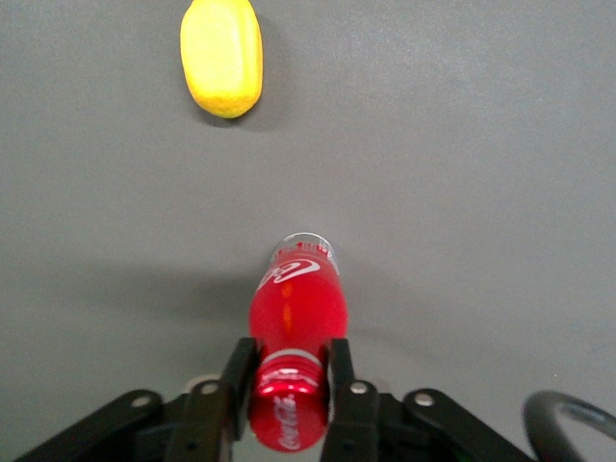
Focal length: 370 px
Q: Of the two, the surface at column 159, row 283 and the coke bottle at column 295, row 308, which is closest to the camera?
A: The coke bottle at column 295, row 308
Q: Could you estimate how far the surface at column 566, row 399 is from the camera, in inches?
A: 12.9in
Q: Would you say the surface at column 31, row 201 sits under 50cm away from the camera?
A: Yes
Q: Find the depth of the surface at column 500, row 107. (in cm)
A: 27.8cm
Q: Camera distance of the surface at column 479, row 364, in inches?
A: 12.5in
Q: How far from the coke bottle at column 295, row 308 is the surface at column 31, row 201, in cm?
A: 25.0cm
